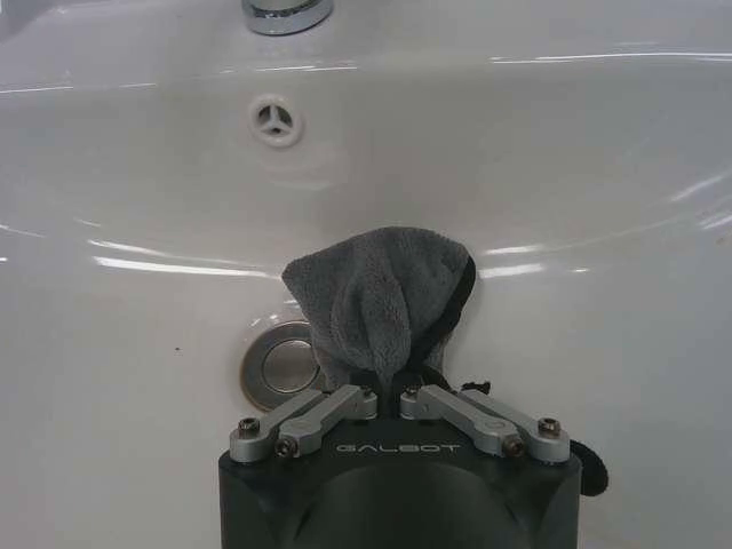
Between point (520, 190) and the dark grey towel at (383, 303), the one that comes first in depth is the dark grey towel at (383, 303).
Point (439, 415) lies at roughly 142mm from the camera.
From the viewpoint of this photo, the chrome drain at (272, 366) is 257mm away.
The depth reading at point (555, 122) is 202mm.
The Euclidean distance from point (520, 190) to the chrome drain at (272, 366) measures 166mm.
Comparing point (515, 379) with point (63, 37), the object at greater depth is point (63, 37).
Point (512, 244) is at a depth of 235mm.
